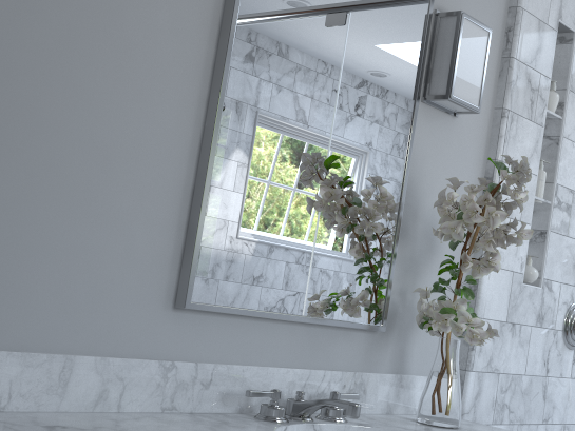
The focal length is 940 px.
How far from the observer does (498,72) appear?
9.40ft

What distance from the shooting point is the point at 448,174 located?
271cm

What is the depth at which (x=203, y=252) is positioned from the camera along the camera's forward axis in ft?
6.67

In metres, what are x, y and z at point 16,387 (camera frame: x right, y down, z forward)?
(-0.49, 0.31, 1.75)

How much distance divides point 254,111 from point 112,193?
40cm

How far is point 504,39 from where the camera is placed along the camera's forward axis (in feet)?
9.43

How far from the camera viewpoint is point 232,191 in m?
2.08

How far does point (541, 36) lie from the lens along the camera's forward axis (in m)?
6.65

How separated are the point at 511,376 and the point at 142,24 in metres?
4.03

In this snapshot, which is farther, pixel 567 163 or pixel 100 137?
pixel 567 163

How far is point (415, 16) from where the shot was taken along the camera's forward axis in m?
2.51

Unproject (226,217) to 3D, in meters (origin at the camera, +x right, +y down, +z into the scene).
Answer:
(-0.13, 0.00, 2.08)

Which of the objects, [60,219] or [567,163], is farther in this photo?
[567,163]

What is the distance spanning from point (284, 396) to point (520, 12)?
143cm

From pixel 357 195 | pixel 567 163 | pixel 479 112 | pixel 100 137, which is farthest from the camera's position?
pixel 567 163

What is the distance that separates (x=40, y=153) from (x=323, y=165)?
2.43 ft

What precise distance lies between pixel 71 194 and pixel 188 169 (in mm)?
286

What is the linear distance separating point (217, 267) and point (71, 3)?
2.05 feet

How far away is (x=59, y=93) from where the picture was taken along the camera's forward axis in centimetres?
180

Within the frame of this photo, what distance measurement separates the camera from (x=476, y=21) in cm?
260

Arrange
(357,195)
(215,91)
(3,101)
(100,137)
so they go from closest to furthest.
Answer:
(3,101) → (100,137) → (215,91) → (357,195)

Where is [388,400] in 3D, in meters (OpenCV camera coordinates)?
(0.28, 0.51, 2.53)

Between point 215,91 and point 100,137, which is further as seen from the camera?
point 215,91
